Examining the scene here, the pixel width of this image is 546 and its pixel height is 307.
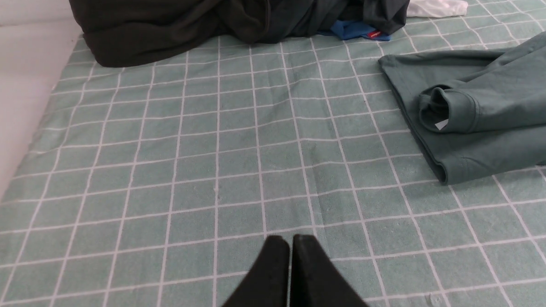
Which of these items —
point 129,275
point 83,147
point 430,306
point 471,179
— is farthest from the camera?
point 83,147

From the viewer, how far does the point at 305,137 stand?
1.616 ft

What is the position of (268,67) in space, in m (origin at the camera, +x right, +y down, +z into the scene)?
(-0.006, -0.124, 0.606)

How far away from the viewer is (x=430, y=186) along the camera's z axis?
1.394 feet

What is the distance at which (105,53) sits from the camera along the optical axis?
24.89 inches

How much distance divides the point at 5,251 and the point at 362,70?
1.549 feet

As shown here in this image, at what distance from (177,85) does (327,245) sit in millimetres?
331

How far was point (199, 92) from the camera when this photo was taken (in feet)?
1.897

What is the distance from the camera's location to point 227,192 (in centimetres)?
44.4

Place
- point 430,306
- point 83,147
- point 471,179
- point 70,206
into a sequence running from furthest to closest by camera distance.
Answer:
point 83,147 → point 70,206 → point 471,179 → point 430,306

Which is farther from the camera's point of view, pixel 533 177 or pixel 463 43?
pixel 463 43

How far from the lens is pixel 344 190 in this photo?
1.411ft

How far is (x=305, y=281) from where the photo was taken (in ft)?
0.292

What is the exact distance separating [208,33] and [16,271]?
0.423 m

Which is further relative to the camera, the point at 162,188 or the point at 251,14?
the point at 251,14

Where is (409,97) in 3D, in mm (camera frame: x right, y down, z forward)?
(170, -70, 517)

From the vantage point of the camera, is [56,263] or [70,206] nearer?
[56,263]

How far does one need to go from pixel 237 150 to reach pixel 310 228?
5.43 inches

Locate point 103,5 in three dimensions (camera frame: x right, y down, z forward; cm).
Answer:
(-23.8, -20.8, 59.8)

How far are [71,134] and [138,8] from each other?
0.666 feet

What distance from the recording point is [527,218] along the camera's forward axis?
388 mm

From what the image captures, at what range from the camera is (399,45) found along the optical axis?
61.7 cm

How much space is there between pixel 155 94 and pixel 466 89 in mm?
397
